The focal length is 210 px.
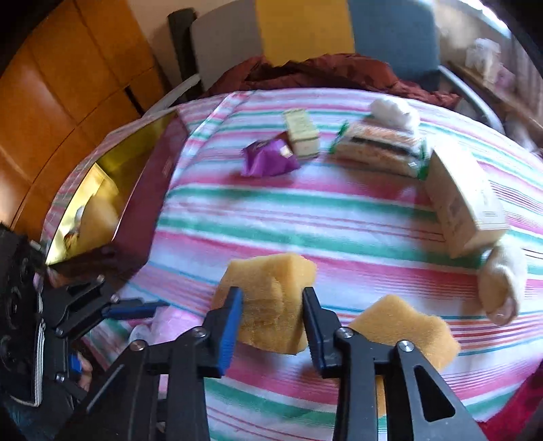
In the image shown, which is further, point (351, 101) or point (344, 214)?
point (351, 101)

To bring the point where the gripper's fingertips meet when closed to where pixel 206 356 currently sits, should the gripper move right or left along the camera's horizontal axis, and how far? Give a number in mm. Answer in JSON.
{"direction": "left", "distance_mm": 25}

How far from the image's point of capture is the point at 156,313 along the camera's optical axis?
0.14m

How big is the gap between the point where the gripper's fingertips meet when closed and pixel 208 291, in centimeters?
6.6

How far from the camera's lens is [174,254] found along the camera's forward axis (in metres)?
0.20

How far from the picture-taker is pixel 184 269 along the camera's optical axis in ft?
0.60

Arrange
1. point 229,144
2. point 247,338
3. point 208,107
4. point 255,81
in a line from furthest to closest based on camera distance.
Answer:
point 255,81 > point 208,107 > point 229,144 > point 247,338

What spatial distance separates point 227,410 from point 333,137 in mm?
309

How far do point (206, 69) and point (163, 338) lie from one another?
1147 mm

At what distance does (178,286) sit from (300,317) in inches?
4.79

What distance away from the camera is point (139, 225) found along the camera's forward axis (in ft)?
0.63

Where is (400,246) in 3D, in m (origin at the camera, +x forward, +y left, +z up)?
(0.153, -0.111, -0.007)

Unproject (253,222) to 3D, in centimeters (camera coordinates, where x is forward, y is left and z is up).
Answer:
(19.6, 1.6, 1.4)

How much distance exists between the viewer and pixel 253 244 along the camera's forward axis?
18.3 centimetres

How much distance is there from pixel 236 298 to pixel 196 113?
1.436 feet

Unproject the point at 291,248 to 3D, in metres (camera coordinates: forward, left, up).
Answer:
(0.174, -0.018, -0.009)

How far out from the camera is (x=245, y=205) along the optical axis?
0.684ft

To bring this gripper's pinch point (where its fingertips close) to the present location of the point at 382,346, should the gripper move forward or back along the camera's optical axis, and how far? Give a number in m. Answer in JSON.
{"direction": "back", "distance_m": 0.060}

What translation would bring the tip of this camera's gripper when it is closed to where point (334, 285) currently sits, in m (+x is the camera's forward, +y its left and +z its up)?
(0.021, -0.047, 0.000)

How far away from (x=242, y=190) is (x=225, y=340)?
6.73 inches

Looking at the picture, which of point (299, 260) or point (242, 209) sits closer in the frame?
point (299, 260)

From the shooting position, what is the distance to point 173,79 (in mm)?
1075

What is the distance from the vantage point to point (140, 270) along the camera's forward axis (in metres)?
0.20

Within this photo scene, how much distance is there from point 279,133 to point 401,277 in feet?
0.76

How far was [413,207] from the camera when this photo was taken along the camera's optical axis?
0.553 ft

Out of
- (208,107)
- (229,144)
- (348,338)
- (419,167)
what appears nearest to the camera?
(348,338)
